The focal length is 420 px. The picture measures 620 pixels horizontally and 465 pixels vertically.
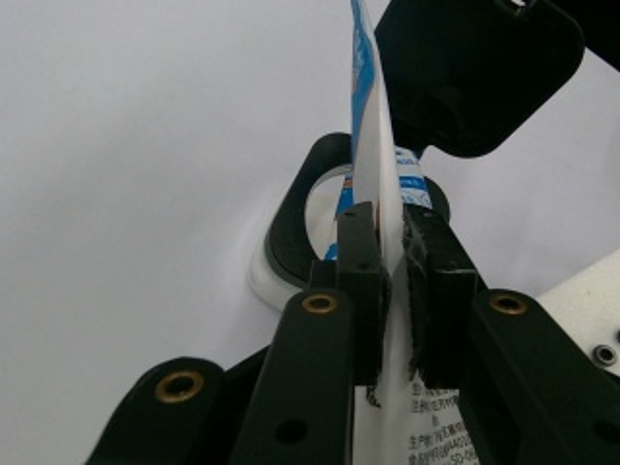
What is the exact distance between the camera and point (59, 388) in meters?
0.208

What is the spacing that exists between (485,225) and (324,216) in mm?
162

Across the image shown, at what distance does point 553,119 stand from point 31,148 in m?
0.385

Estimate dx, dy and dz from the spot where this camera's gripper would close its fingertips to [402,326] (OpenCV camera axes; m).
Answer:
(0.001, 0.018, -0.021)

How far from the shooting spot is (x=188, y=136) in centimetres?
26.3

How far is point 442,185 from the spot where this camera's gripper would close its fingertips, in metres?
0.209

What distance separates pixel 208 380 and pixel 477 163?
301 mm

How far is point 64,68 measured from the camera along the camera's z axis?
0.842 ft

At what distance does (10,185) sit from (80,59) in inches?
3.41

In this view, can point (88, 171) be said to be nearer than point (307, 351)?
No

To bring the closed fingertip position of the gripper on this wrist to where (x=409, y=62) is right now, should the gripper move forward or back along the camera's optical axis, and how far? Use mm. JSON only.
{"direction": "forward", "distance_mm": 59}

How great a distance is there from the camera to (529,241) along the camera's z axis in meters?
0.306

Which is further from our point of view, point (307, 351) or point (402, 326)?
point (402, 326)

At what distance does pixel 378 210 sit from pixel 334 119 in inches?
7.98

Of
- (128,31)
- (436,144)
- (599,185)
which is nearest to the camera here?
(436,144)

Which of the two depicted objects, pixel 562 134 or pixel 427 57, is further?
pixel 562 134

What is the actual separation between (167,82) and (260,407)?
26.0 cm

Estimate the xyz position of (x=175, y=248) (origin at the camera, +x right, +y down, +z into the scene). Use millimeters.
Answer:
(-74, 9, 241)

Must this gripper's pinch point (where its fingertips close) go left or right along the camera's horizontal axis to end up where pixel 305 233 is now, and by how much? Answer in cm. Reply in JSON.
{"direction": "left", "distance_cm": 2.1}

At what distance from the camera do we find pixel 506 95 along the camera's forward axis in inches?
6.45

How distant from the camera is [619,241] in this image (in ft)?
1.086

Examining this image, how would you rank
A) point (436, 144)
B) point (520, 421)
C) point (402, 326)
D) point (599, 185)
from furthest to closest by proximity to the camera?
point (599, 185) > point (436, 144) > point (402, 326) > point (520, 421)

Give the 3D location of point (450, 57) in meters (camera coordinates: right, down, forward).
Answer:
(0.056, -0.069, 0.162)

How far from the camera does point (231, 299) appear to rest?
24.0cm

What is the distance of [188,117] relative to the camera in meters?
0.267

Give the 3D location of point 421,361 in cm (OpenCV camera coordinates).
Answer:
(2.3, 2.6, 8.4)

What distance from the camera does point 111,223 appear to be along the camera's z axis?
0.776 ft
